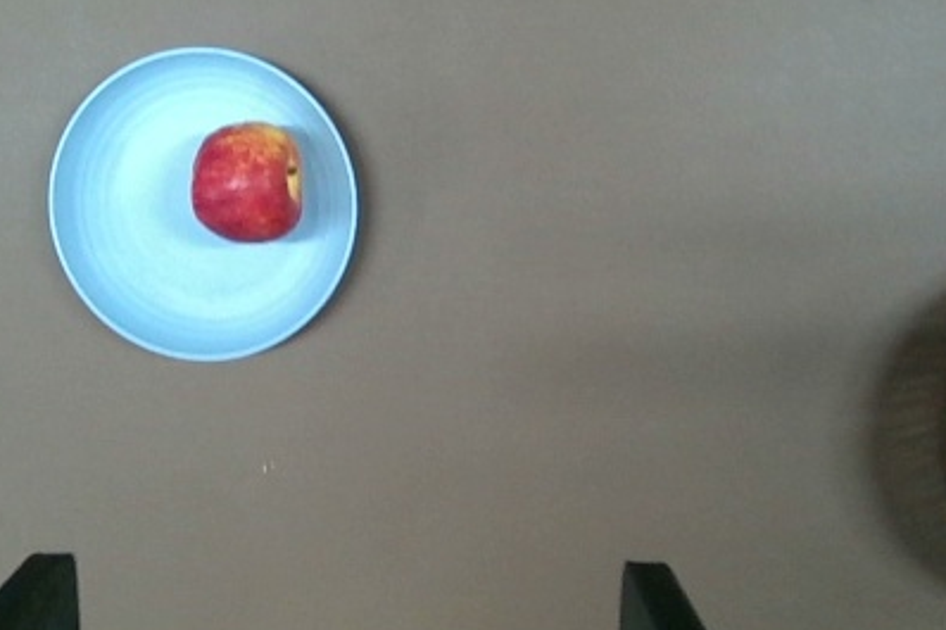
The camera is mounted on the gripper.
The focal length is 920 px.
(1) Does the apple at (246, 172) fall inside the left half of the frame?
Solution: yes
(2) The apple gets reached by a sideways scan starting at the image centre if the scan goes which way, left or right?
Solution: left
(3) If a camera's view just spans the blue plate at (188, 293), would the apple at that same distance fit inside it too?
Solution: yes
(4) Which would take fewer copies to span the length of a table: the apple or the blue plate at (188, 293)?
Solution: the blue plate
